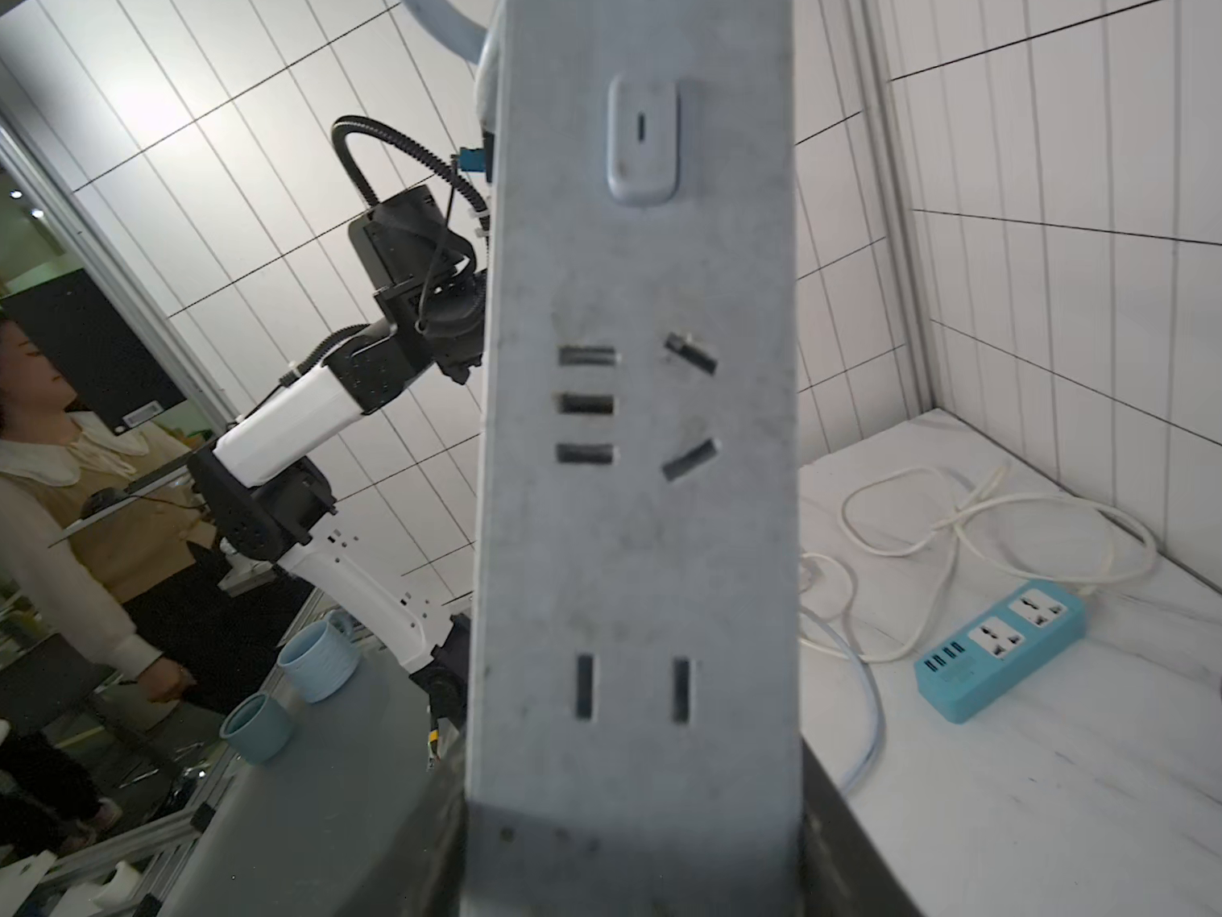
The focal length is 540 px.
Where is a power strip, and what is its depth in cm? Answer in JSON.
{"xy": [1021, 632], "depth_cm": 50.3}
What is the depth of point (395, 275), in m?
0.419
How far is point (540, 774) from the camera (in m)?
0.069
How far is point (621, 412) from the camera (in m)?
0.073
